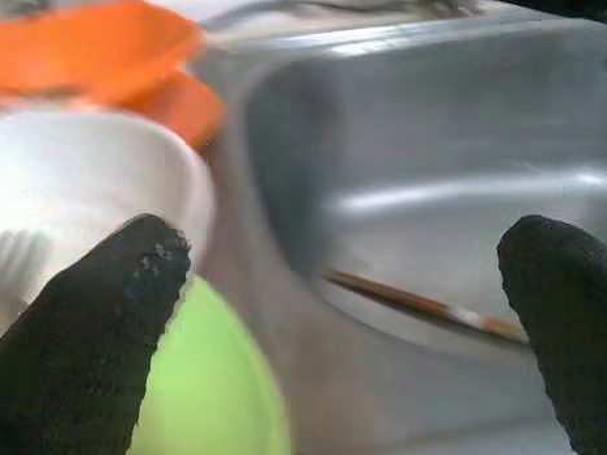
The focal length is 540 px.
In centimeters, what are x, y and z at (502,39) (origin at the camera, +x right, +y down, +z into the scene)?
(18.7, -17.7, 49.1)

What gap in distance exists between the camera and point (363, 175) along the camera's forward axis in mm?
536

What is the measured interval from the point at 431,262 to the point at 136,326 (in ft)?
1.464

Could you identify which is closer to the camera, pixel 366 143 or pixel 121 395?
pixel 121 395

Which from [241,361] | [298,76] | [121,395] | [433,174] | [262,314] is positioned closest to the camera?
[121,395]

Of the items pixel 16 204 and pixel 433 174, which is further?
pixel 433 174

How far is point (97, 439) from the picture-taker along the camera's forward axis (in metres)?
0.070

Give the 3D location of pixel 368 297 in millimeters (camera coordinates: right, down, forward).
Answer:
(57, 62, 474)

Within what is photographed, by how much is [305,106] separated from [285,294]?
28.5 cm

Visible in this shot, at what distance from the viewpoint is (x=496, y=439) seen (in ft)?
0.517

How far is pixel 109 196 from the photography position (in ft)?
0.626

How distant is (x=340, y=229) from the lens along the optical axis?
52.7 centimetres

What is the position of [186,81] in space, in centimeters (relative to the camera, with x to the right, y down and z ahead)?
(-8.0, -9.9, 35.2)

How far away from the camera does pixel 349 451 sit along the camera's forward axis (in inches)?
6.16

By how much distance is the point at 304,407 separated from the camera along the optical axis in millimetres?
169

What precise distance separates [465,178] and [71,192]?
1.484 ft

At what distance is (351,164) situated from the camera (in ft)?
1.722

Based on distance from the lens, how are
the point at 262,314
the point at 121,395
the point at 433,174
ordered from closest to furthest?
the point at 121,395 → the point at 262,314 → the point at 433,174

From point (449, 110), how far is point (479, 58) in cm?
5.6

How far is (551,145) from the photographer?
1.835 ft

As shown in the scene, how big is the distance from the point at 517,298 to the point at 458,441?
7.9 centimetres

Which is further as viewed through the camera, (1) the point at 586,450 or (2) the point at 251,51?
(2) the point at 251,51

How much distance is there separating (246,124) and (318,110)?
0.414ft
